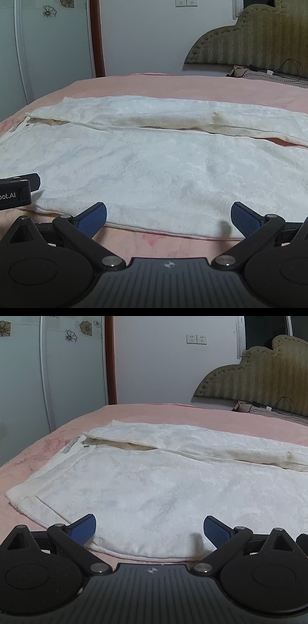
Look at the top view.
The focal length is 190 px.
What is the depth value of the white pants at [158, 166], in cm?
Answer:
24.6 centimetres from the camera.
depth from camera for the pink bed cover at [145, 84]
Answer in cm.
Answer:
Close to 65.8 centimetres.
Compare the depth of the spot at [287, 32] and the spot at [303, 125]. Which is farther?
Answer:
The more distant is the spot at [287, 32].
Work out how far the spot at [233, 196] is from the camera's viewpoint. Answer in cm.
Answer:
Approximately 19.2 centimetres.
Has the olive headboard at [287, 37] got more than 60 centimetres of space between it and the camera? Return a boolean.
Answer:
true
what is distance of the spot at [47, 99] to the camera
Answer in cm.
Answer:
I'd estimate 60.9 centimetres.
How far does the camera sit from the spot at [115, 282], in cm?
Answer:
4.6 centimetres, roughly.
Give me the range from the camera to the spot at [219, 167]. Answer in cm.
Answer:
Roughly 23.5 centimetres.
